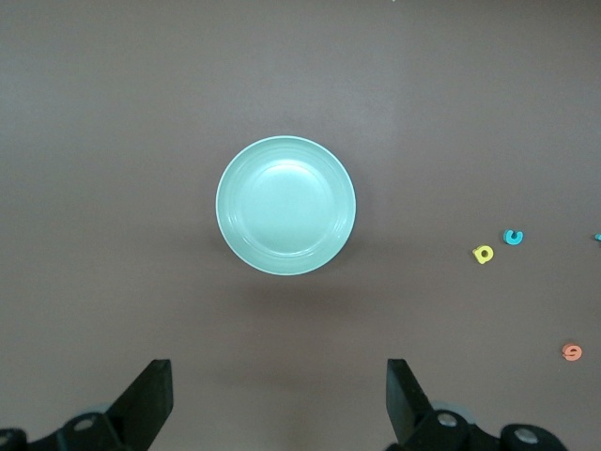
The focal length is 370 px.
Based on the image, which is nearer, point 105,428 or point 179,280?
point 105,428

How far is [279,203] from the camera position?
532 millimetres

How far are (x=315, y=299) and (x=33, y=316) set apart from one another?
449 mm

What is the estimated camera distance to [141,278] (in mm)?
561

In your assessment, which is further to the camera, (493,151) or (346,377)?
(346,377)

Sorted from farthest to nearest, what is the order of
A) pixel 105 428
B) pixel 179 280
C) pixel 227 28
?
pixel 179 280
pixel 227 28
pixel 105 428

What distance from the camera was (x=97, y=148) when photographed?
1.735 ft

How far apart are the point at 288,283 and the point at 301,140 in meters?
0.21

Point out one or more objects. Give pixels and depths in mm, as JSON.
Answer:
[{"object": "green plate", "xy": [285, 206], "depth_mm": 533}]

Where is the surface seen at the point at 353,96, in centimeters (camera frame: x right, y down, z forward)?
(7.1, -18.7, 51.1)

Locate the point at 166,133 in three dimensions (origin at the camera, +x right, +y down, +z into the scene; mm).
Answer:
(-197, -138, 523)

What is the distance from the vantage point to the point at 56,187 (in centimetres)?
53.9

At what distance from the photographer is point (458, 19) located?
0.49m

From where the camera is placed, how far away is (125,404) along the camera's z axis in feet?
0.38

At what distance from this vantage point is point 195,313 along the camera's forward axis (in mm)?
569

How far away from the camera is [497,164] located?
1.718ft

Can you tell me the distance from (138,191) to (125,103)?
12.5 centimetres

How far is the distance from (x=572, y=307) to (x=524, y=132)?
11.11 inches
